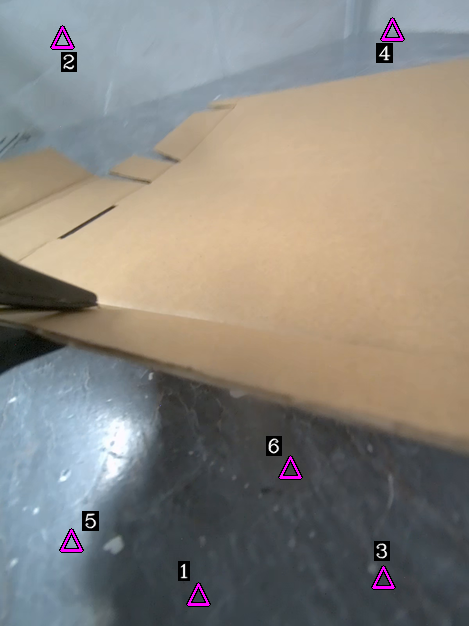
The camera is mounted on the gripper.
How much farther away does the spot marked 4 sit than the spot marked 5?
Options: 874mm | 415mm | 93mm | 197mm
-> 415mm
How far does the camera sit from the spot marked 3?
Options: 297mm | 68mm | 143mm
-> 68mm
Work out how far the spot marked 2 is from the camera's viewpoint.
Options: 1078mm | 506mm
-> 506mm
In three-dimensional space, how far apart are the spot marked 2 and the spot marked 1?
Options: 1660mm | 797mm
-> 797mm
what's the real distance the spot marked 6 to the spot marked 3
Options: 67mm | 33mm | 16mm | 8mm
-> 33mm
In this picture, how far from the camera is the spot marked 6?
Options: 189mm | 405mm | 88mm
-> 88mm
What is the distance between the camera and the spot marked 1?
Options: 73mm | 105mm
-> 73mm
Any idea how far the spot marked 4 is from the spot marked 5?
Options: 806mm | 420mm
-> 806mm
